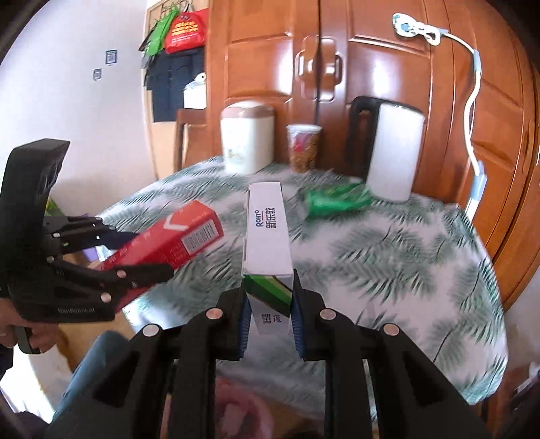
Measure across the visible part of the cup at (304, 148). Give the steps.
True size ≈ 7.6 cm
Edges: (288, 148), (318, 148)
Size in pixels = 318 - 288 = 30 px
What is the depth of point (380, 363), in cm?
5.3
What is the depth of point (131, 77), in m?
1.251
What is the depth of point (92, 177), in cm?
137.6
